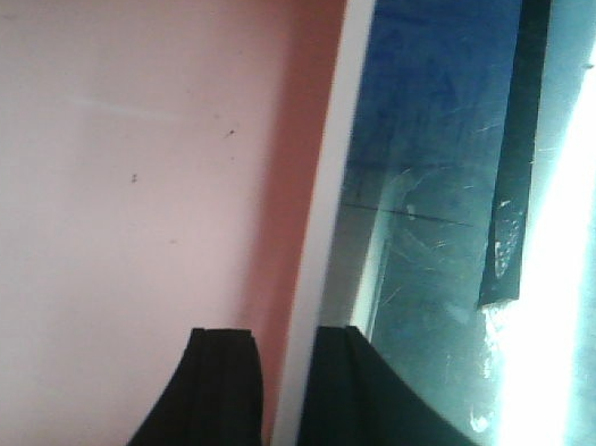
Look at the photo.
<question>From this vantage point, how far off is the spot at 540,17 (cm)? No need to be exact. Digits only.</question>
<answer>33</answer>
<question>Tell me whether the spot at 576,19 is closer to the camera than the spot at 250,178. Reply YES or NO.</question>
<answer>NO.</answer>
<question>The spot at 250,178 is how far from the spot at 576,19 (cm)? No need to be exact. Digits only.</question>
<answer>24</answer>
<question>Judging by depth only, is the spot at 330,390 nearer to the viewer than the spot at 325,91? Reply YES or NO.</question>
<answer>YES.</answer>
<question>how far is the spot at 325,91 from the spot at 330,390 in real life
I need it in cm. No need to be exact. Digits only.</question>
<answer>13</answer>
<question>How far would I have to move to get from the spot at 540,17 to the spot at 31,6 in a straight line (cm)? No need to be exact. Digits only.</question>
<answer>27</answer>
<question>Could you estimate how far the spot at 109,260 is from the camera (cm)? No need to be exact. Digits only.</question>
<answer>19</answer>
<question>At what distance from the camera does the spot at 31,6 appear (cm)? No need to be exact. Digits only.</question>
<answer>20</answer>
